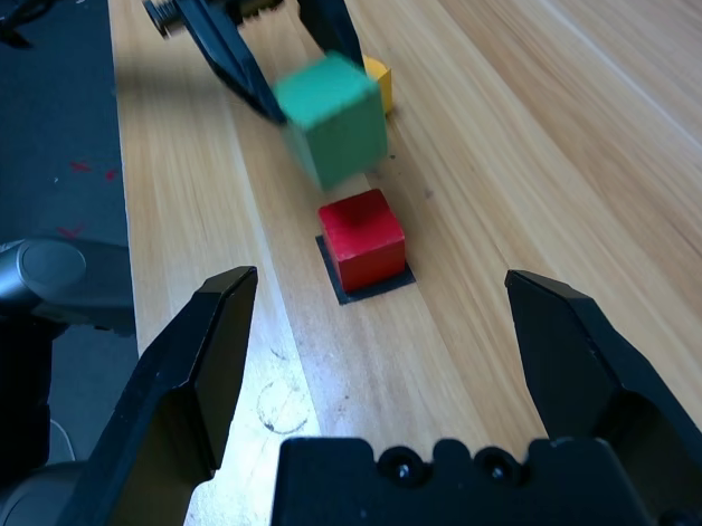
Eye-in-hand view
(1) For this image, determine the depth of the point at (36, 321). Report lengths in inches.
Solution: About 17.7 inches
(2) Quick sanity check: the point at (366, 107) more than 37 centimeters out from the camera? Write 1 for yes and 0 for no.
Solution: 0
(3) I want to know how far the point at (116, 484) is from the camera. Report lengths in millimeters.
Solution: About 62 millimeters
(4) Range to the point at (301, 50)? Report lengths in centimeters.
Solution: About 39.8 centimeters
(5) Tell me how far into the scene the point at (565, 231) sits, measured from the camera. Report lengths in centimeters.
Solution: About 28.1 centimeters
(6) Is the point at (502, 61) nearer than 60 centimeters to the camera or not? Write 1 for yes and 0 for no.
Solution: 1
